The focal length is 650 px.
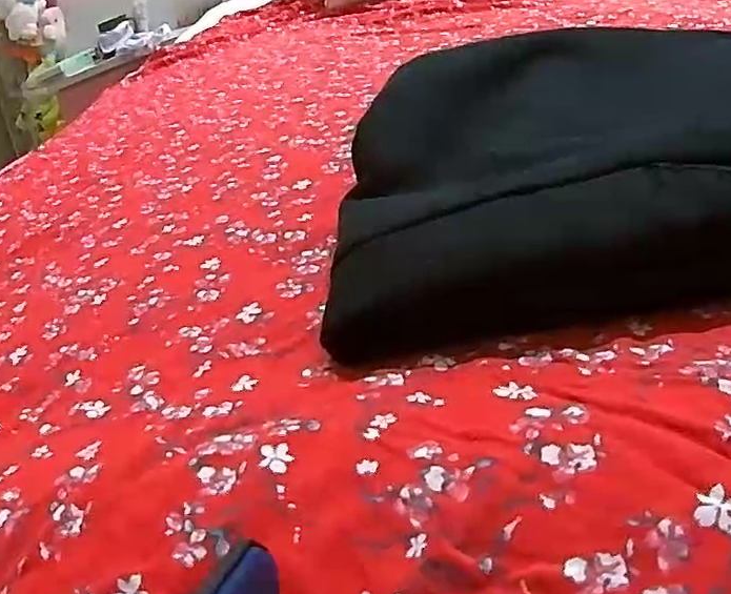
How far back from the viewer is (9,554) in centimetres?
15.0

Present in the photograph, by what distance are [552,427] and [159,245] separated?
10.94 inches

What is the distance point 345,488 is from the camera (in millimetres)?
140

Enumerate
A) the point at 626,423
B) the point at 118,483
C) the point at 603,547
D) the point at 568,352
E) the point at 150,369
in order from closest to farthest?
the point at 603,547, the point at 626,423, the point at 118,483, the point at 568,352, the point at 150,369

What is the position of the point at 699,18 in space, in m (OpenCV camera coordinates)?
(0.368, -0.344, 0.642)

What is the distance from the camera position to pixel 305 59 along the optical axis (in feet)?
2.592

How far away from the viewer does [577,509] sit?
0.390 ft

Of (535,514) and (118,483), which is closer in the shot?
(535,514)

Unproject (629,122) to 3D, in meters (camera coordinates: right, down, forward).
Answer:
(0.109, -0.078, 0.255)

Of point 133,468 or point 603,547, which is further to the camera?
point 133,468

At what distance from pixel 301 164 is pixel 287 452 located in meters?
0.289

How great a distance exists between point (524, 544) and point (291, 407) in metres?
0.084

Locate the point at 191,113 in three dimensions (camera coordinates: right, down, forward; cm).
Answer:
(-19.2, -19.3, 65.5)

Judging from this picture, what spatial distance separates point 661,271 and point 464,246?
61mm

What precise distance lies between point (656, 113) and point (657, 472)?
0.193 meters

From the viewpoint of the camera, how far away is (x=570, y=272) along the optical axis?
187 mm

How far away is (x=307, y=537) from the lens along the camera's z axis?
5.17 inches

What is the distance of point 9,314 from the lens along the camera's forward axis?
33.8 centimetres

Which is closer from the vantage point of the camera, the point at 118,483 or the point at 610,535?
the point at 610,535

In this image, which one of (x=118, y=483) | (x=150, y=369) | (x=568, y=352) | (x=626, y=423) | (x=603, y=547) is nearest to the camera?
(x=603, y=547)

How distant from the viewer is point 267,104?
23.70 inches

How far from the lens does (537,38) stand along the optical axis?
0.316m

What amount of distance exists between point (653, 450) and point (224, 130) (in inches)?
19.82
